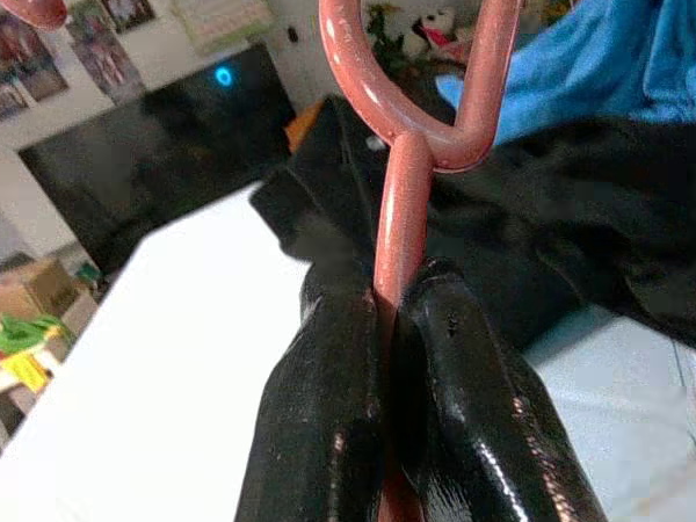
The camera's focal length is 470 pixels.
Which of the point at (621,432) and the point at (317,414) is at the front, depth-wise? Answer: point at (317,414)
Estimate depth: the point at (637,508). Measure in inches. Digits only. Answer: 5.1
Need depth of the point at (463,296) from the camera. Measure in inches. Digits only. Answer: 2.9
